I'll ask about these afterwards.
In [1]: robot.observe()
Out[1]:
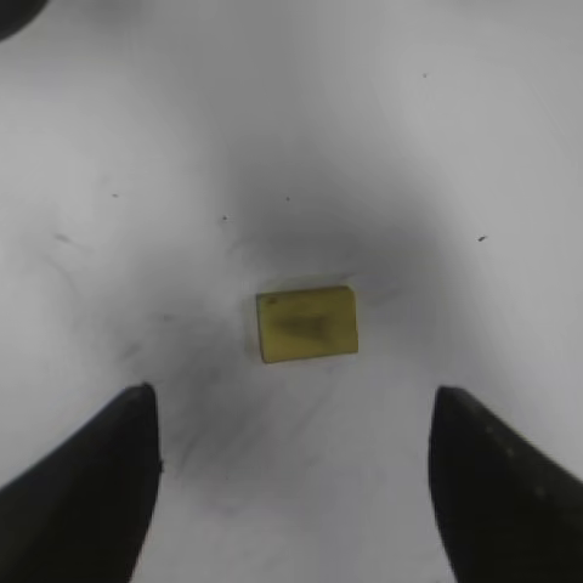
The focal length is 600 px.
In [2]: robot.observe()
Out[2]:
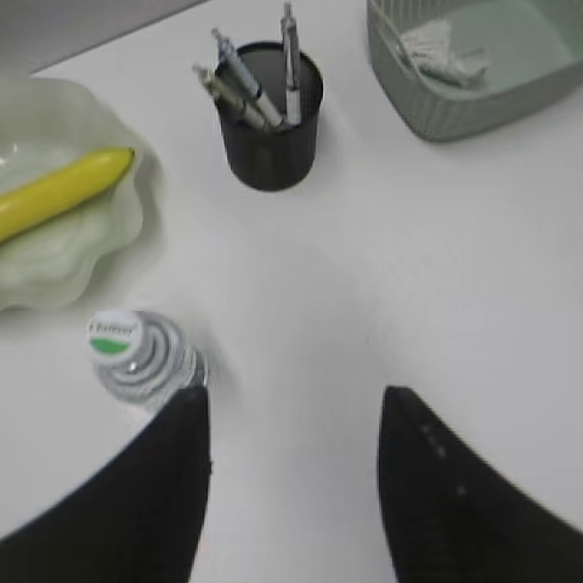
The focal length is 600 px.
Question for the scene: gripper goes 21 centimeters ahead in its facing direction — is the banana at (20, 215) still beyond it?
Yes.
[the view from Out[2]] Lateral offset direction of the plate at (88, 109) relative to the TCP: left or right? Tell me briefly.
It's left for the plate at (88, 109).
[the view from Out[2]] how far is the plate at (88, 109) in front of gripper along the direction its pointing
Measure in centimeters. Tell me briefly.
Approx. 40.8 centimeters.
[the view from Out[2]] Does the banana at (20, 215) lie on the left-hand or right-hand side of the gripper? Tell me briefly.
Left!
